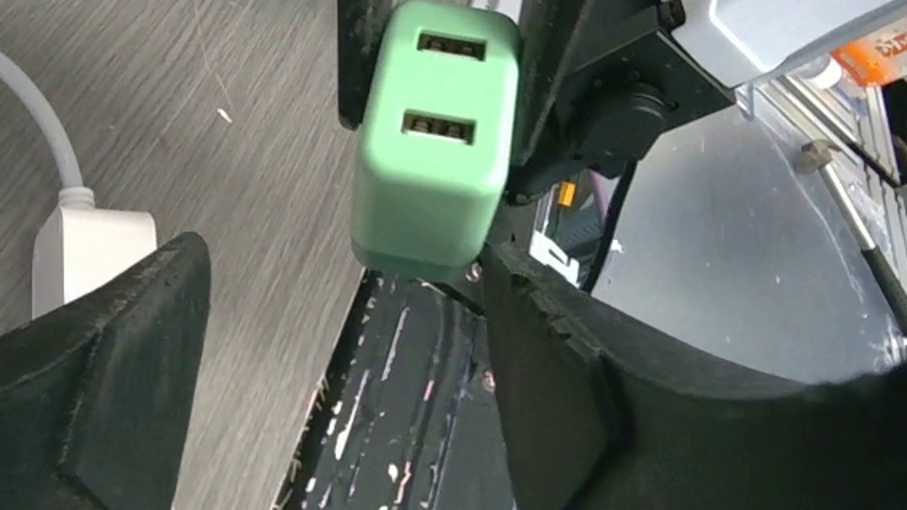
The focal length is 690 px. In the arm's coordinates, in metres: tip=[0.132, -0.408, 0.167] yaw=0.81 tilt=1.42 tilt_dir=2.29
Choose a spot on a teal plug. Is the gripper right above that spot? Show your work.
Teal plug: pixel (432, 165)
Spot straight below the gripper: (343, 251)
Gap right in the image: about -0.009 m, ignoring height (the point only appears right of the landing spot because of the viewpoint)
Gap up in the image: about -0.003 m
Image right, in the arm's axes = (cos(yaw), sin(yaw)) = (cos(0.81), sin(0.81)) = (0.689, 0.724)
Image up, in the arm's axes = (-sin(yaw), cos(yaw)) = (-0.724, 0.689)
Move = gap right * image right + gap up * image up = -0.009 * (0.689, 0.724) + (-0.003) * (-0.724, 0.689) = (-0.004, -0.009) m
Target = tip + move = (0.132, -0.408) + (-0.004, -0.009) = (0.128, -0.417) m
Distance to move = sqrt((-0.004)^2 + (-0.009)^2) = 0.010 m
Lined up (within 0.02 m)? 0.010 < 0.02, so yes
